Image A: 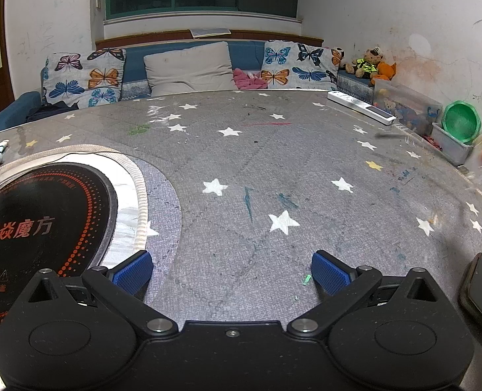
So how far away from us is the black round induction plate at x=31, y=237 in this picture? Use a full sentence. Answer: Along the camera's viewing axis, the black round induction plate at x=31, y=237 is 150 millimeters out.
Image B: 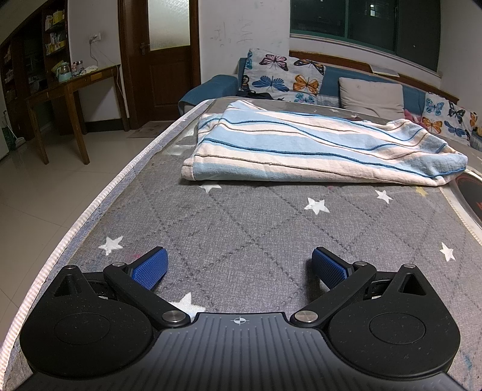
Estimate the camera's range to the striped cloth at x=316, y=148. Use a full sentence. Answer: From where the picture was taken, the striped cloth at x=316, y=148 is about 239 millimeters away.
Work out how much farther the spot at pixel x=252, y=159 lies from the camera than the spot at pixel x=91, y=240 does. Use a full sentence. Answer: The depth offset of the spot at pixel x=252, y=159 relative to the spot at pixel x=91, y=240 is 51 millimeters.
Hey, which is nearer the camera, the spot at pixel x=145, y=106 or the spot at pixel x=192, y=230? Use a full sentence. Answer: Looking at the spot at pixel x=145, y=106 and the spot at pixel x=192, y=230, what sits nearer the lens is the spot at pixel x=192, y=230.
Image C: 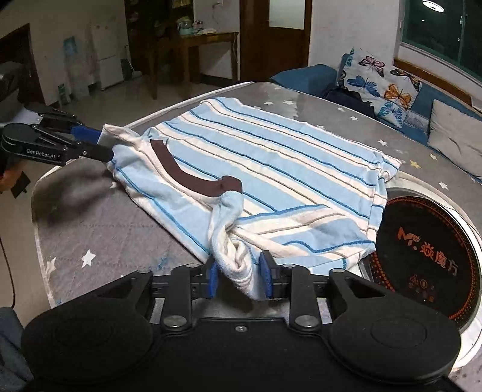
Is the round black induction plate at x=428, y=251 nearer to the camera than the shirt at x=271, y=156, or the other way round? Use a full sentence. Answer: When the shirt at x=271, y=156 and the round black induction plate at x=428, y=251 are compared by distance to the camera, the closer is the round black induction plate.
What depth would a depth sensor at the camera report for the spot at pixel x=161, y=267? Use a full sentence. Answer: The spot at pixel x=161, y=267 sits 194 millimeters from the camera.
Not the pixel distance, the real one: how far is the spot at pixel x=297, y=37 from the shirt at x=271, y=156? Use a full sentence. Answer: The straight-line distance between the spot at pixel x=297, y=37 and the shirt at x=271, y=156 is 2284 millimeters.
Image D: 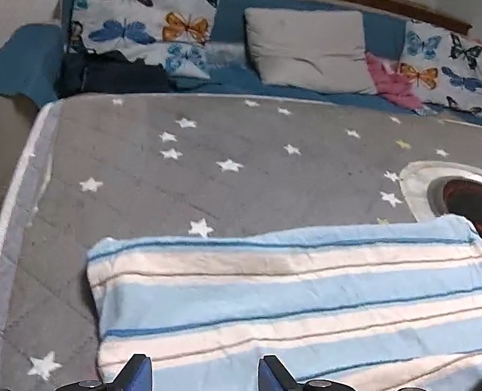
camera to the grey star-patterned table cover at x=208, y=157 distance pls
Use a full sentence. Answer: The z-distance from the camera to the grey star-patterned table cover at x=208, y=157 is 495 millimeters.
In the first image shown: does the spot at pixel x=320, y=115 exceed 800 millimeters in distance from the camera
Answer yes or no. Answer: No
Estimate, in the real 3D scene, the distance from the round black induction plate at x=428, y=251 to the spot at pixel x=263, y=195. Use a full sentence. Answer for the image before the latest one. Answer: The spot at pixel x=263, y=195 lies at a distance from the round black induction plate at x=428, y=251 of about 224 millimeters.
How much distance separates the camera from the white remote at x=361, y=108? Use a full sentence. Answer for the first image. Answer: From the lens, the white remote at x=361, y=108 is about 429 millimeters away.
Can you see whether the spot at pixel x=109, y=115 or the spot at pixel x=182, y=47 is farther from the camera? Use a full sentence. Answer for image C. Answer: Out of the spot at pixel x=109, y=115 and the spot at pixel x=182, y=47, the one further from the camera is the spot at pixel x=109, y=115.
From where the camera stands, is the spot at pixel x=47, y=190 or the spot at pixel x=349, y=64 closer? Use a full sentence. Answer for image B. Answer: Between the spot at pixel x=47, y=190 and the spot at pixel x=349, y=64, the lens is nearest to the spot at pixel x=47, y=190.
